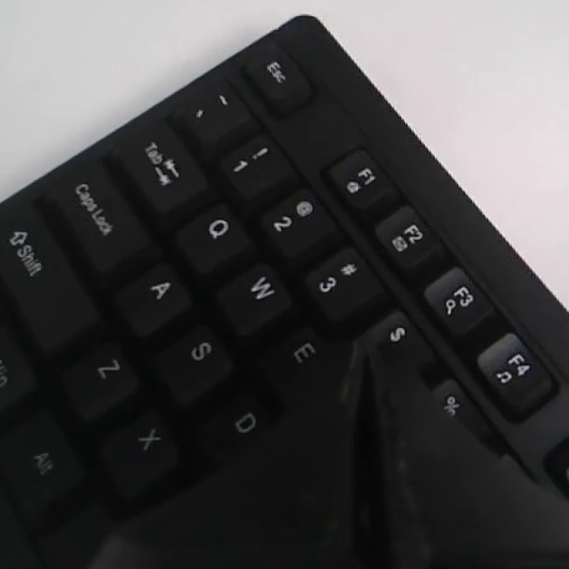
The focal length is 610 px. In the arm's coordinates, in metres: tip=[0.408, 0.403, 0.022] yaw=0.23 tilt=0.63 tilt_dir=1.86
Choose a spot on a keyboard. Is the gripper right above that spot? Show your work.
Keyboard: pixel (152, 292)
Where the gripper would land: (365, 418)
Gap right in the picture ≈ -0.050 m
Gap up in the picture ≈ 0.028 m
Picture right, in the arm's axes = (cos(yaw), sin(yaw)) = (cos(0.23), sin(0.23)) = (0.974, 0.228)
Picture up, in the arm's axes = (-sin(yaw), cos(yaw)) = (-0.228, 0.974)
Move = gap right × picture right + gap up × picture up = -0.050 × (0.974, 0.228) + 0.028 × (-0.228, 0.974) = (-0.055, 0.016) m
Target = tip + move = (0.408, 0.403) + (-0.055, 0.016) = (0.353, 0.419) m
Distance to move = √((-0.055)² + 0.016²) = 0.057 m
Lined up (within 0.02 m)? 0.057 ≥ 0.02, so no
